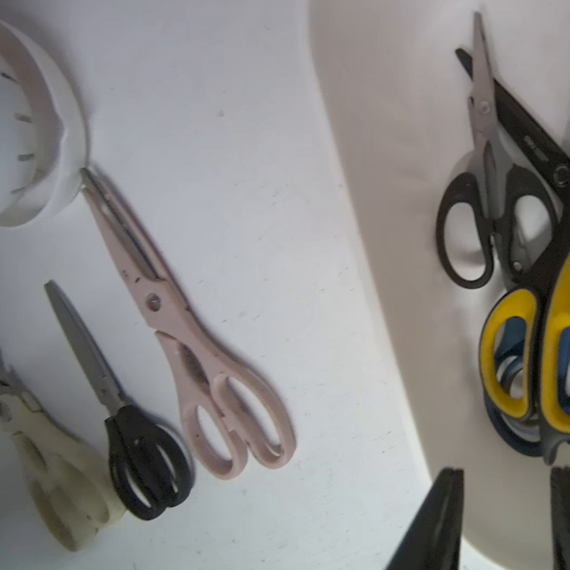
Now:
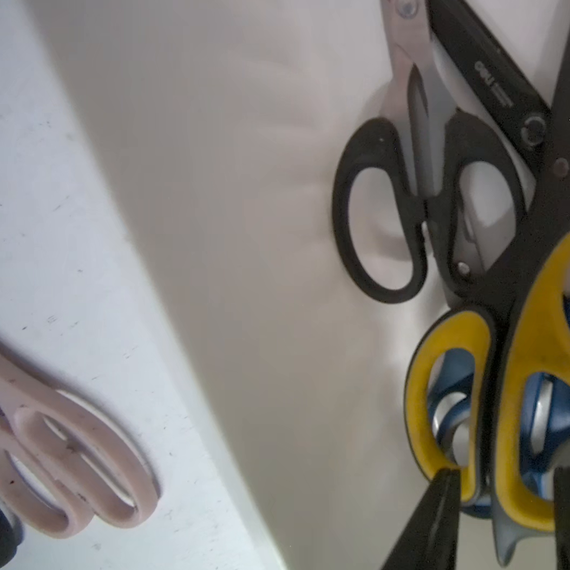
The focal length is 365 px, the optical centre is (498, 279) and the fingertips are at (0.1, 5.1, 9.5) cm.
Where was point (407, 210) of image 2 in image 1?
[482, 227]
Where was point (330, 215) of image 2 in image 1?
[434, 233]
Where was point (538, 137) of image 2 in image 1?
[564, 178]
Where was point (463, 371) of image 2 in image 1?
[518, 336]
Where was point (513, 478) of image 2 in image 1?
[553, 400]
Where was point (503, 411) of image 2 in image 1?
[545, 354]
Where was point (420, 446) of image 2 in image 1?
[489, 382]
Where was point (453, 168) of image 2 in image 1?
[511, 200]
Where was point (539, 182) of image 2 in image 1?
[566, 206]
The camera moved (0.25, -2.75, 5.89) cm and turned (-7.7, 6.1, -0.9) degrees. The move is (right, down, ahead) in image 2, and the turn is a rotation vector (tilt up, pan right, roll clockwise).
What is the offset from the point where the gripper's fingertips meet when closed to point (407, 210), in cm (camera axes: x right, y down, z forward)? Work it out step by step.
Match in image 1: (482, 227)
Lens distortion: small
Without the rotation = (482, 227) rotated by (7.7, -6.1, 0.9) degrees = (443, 174)
Shift in x = 443 − 407 = 36 px
Pixels from centre = 443 − 498 = -55 px
Depth = (focal length × move right − pixels from centre × move ahead) ÷ shift = (365 × 0.25 − (-55) × 5.89) ÷ 36 = (91.25 − (-323.95)) ÷ 36 = 415.2 ÷ 36 = 11.5 cm
Right of the camera ≈ -2.9 cm
Down from the camera ≈ -2.0 cm
From the fingertips = (right, down, depth) − fingertips = (-2.9, -2.0, 11.5) − (0.1, 5.1, 9.5) = (-3.0, -7.1, 2.0) cm
Is that point where the fingertips would close? no
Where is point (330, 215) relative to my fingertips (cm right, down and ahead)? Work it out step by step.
Match in image 1: (434, 233)
Lens distortion: small
Without the rotation = (434, 233) rotated by (7.7, -6.1, 0.9) degrees = (392, 179)
Shift in x = 392 − 330 = 62 px
Pixels from centre = 392 − 498 = -106 px
Depth = (focal length × move right − pixels from centre × move ahead) ÷ shift = (365 × 0.25 − (-106) × 5.89) ÷ 62 = (91.25 − (-624.34)) ÷ 62 = 715.59 ÷ 62 = 11.5 cm
Right of the camera = (x − centre x) × depth ÷ focal length = (330 − 498) × 11.5 ÷ 365 = -5.3 cm
Down from the camera = (y − centre y) × depth ÷ focal length = (215 − 279) × 11.5 ÷ 365 = -2.0 cm
From the fingertips = (right, down, depth) − fingertips = (-5.3, -2.0, 11.5) − (0.1, 5.1, 9.5) = (-5.4, -7.1, 2.0) cm
Is that point where the fingertips would close? no
